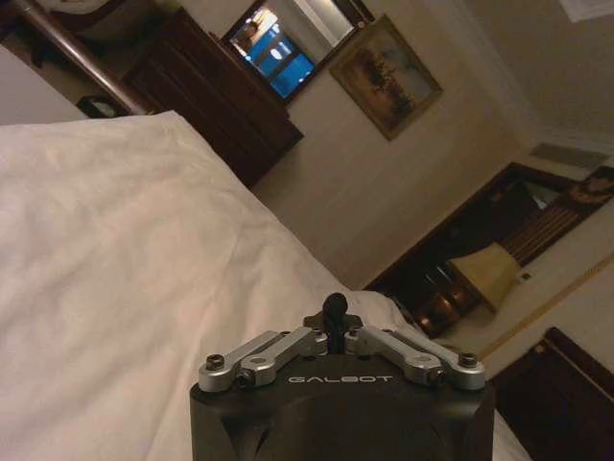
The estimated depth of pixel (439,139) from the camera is 3.29 metres.
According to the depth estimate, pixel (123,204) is 0.65 metres from the camera.
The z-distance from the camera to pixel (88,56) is 1.23 metres.
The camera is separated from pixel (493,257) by 2.27 metres.
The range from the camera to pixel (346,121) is 3.18 metres.
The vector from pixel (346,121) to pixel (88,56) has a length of 2.24 metres.
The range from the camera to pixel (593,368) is 1.73 metres.
